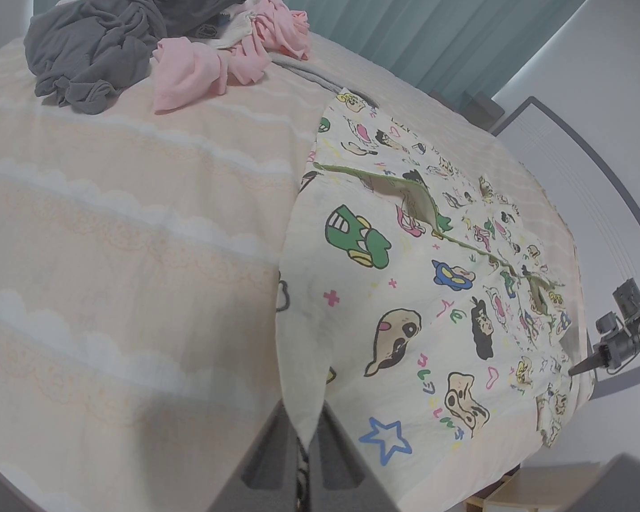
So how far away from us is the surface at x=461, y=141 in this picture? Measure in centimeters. About 70.7cm.
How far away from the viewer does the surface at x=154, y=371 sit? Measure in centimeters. About 7.5cm.
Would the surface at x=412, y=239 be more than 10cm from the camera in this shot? Yes.
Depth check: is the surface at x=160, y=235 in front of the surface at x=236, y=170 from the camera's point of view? Yes.
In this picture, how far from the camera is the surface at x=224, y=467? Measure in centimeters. About 6.9cm.
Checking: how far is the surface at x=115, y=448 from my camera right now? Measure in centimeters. About 5.2cm.
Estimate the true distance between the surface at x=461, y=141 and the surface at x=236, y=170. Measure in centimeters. About 85.6cm.
